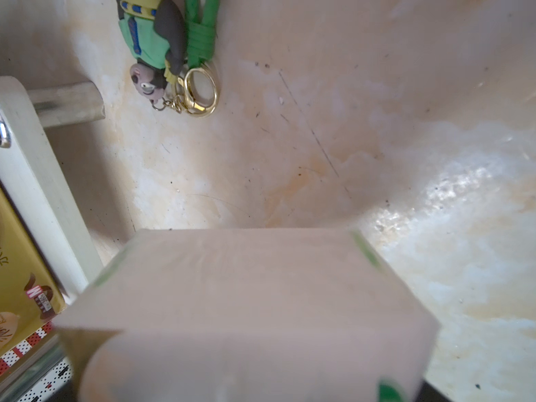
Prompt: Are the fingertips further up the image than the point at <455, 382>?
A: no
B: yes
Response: B

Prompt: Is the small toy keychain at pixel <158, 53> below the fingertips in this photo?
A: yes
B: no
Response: B

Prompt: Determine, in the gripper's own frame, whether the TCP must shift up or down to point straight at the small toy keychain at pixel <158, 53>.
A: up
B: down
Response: A

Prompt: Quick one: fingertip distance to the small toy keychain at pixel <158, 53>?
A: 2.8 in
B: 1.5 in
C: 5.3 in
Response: C

